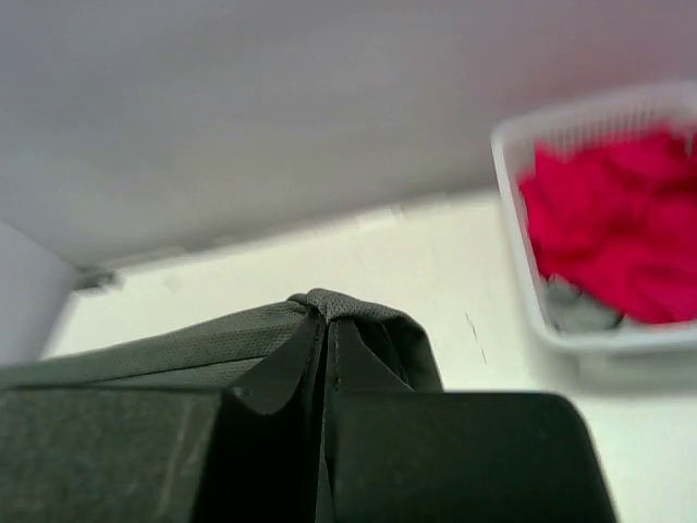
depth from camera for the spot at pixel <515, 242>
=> 18.8 in
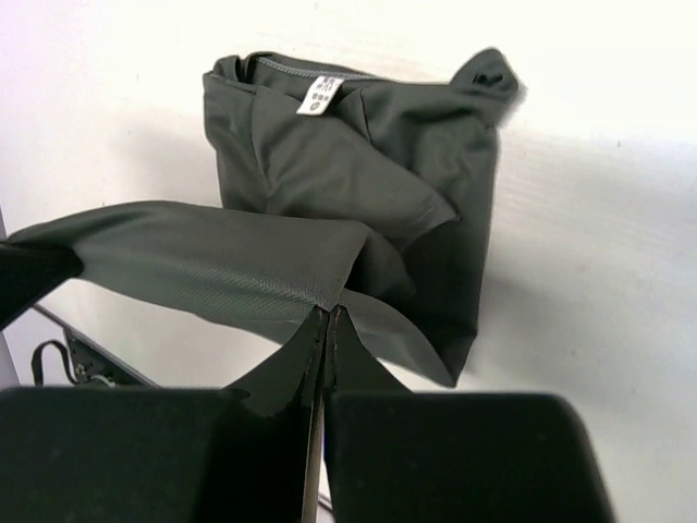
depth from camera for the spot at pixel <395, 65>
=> 9.9 in
